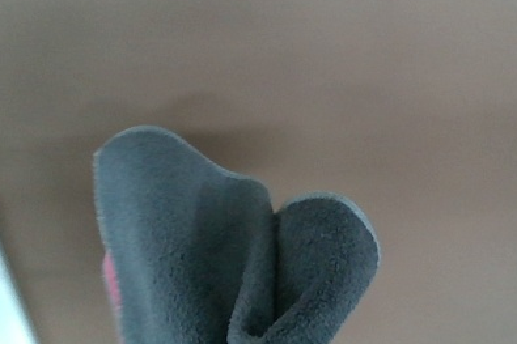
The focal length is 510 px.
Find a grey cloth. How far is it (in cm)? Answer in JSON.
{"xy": [221, 274], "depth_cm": 18.7}
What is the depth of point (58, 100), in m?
0.377
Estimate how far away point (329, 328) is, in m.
0.163
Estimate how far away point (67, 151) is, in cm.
39.6
